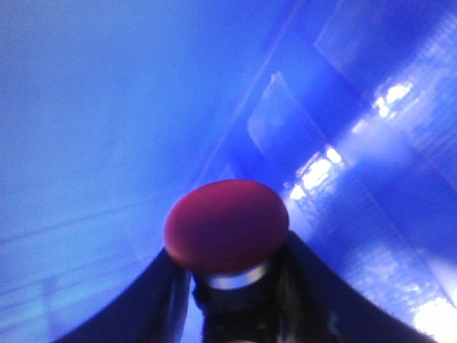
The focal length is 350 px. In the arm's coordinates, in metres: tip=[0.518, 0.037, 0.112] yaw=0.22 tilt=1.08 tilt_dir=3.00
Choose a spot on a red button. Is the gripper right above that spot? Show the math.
Red button: at (227, 225)
Where the gripper would land: (329, 241)
Error right in the image ≈ 0.020 m (measured in the arm's xy plane; from this camera angle, the point appears left of the landing spot)
Error up in the image ≈ 0.017 m
Image right, in the arm's axes = (cos(yaw), sin(yaw)) = (cos(0.22), sin(0.22)) = (0.976, 0.218)
Image up, in the arm's axes = (-sin(yaw), cos(yaw)) = (-0.218, 0.976)
Move = error right × image right + error up × image up = 0.020 × (0.976, 0.218) + 0.017 × (-0.218, 0.976) = (0.016, 0.021) m
New position = tip + move = (0.518, 0.037) + (0.016, 0.021) = (0.534, 0.058) m
Distance to move = √(0.016² + 0.021²) = 0.026 m
Lined up (within 0.02 m)? 0.026 ≥ 0.02, so no
